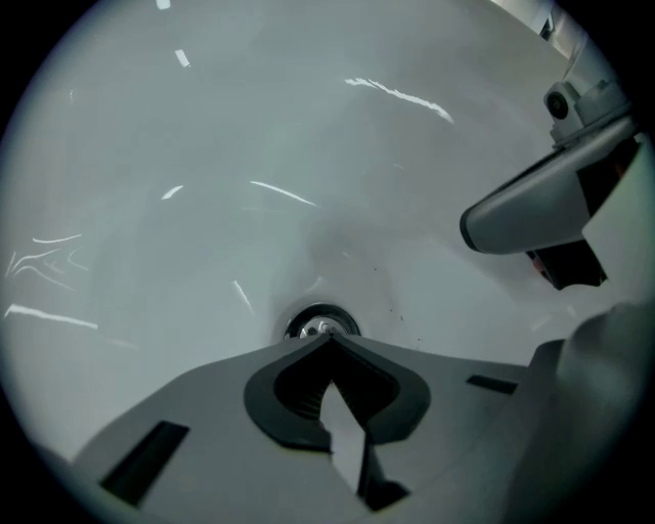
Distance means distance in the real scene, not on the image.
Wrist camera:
Between point (433, 381) and point (406, 366), how far is it? A rough figure will do.
-> 14 mm
Does point (406, 366) fall at a range of less than 20 mm from the camera?
[A] Yes
[B] No
-> B
What's the range from the camera to point (433, 381)?
[A] 48 mm
[B] 28 mm
-> A
